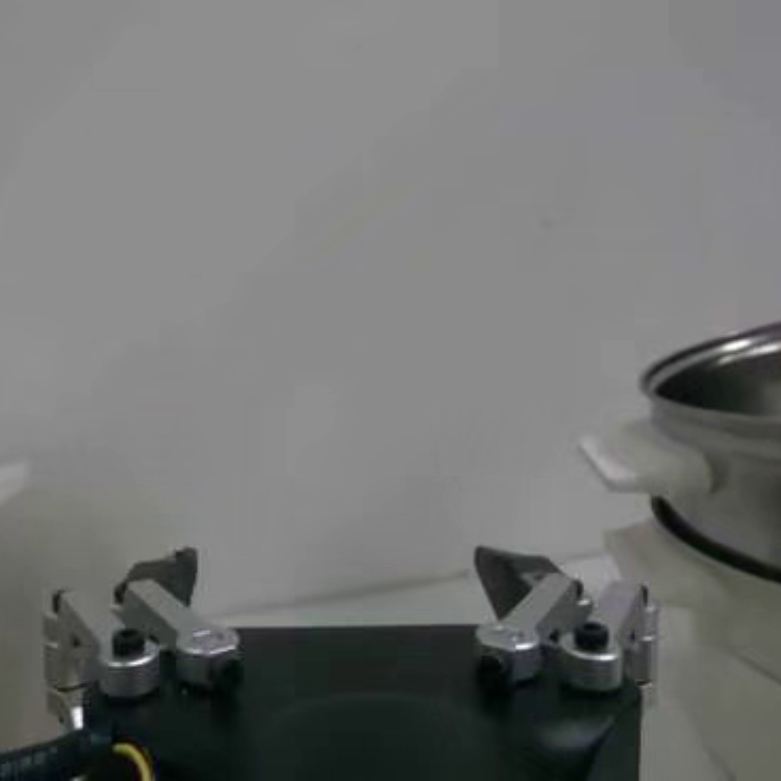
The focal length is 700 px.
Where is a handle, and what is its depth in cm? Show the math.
Pixel: (641, 461)
Edges: (586, 458), (705, 458)
Apparent size = 705 - 586 = 119 px
Actual size ~ 5.8 cm
Depth = focal length * actual size / apparent size = 700 * 5.8 / 119 = 34.1 cm
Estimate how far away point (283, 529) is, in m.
0.70
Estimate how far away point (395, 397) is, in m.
0.67
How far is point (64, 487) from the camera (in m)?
0.71
